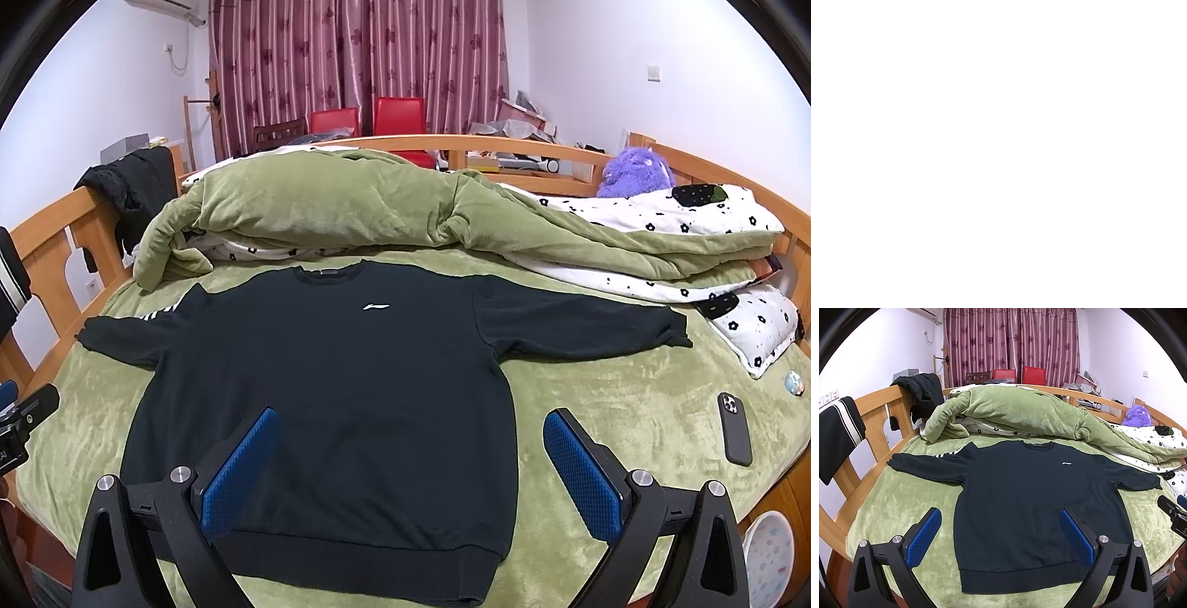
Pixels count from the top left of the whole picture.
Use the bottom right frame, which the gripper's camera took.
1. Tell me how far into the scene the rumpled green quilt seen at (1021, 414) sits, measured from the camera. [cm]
66.6 centimetres.
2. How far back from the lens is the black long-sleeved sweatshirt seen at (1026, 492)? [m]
0.433 metres.
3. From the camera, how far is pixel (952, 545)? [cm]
29.6 centimetres.
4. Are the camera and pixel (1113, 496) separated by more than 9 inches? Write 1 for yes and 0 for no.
1
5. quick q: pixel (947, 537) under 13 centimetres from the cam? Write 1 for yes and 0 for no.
0
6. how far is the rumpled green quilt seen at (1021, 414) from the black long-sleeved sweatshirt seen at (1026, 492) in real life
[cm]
41.8 centimetres.
